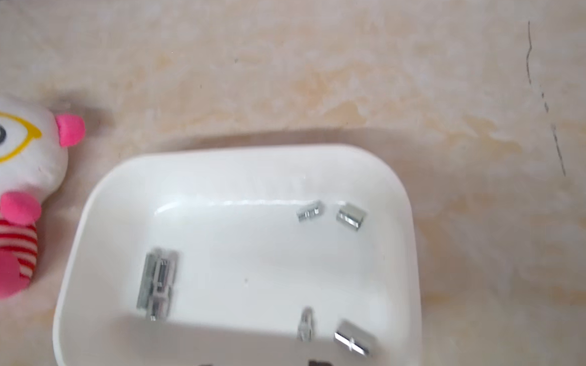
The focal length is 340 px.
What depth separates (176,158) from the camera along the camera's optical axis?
0.875 feet

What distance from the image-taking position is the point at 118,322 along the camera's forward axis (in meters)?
0.272

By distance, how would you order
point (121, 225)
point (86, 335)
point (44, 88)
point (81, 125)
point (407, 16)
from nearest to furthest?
1. point (86, 335)
2. point (121, 225)
3. point (81, 125)
4. point (407, 16)
5. point (44, 88)

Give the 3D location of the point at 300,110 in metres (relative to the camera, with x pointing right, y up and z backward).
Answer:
(0.006, 0.067, -0.344)

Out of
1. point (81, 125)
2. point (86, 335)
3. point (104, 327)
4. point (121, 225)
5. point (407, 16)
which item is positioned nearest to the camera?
point (86, 335)

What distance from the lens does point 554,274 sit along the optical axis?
256 mm

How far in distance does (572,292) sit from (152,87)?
0.426 m

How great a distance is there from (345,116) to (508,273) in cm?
17.8

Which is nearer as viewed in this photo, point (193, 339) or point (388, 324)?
point (388, 324)

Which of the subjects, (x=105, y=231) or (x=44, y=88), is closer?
(x=105, y=231)

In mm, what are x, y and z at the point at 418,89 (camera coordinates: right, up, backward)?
(115, 81, -334)

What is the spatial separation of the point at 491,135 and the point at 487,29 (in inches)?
4.35

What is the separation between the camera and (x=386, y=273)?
250mm

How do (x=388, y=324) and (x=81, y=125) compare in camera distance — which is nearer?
(x=388, y=324)

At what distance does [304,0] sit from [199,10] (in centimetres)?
13.6

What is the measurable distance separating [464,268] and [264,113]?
21.9cm

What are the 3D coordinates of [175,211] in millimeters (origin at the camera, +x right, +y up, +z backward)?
(-114, -25, -314)

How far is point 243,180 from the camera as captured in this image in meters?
0.287

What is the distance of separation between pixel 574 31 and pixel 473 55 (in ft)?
0.277

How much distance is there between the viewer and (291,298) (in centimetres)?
27.0

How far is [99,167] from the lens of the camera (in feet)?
1.165

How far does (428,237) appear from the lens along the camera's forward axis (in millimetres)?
277

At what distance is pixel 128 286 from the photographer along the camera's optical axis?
0.290m
